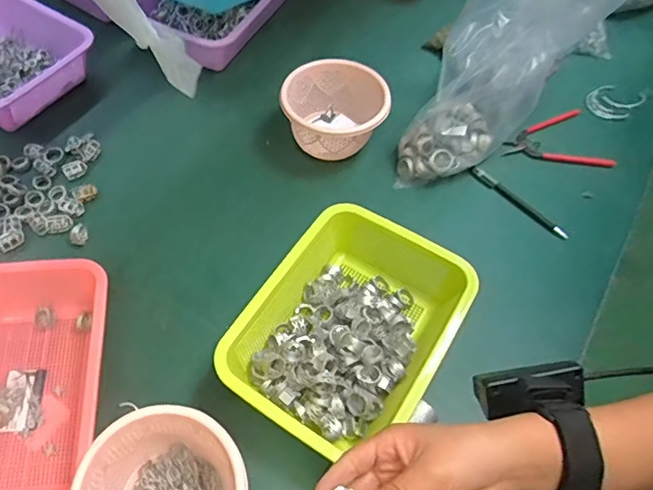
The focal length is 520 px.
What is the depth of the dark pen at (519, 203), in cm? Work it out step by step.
Opposite edges: (471, 168), (568, 239)
Actual size across the line of sight ≈ 16.4 cm
Size in the image = sqrt((568 - 471)^2 + (239 - 168)^2) = 120 px
Depth = focal length * actual size / size in the image = 520 * 16.4 / 120 = 71.1 cm
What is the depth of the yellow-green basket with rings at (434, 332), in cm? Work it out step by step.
Opposite edges: (418, 234), (281, 427)
Actual size across the line of sight ≈ 26.6 cm
Size in the image = sqrt((418 - 281)^2 + (427 - 234)^2) = 237 px
Depth = focal length * actual size / size in the image = 520 * 26.6 / 237 = 58.4 cm
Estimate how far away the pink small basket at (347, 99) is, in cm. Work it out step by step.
Opposite edges: (279, 105), (391, 105)
Actual size across the line of sight ≈ 16.3 cm
Size in the image = 391 - 279 = 112 px
Depth = focal length * actual size / size in the image = 520 * 16.3 / 112 = 75.7 cm
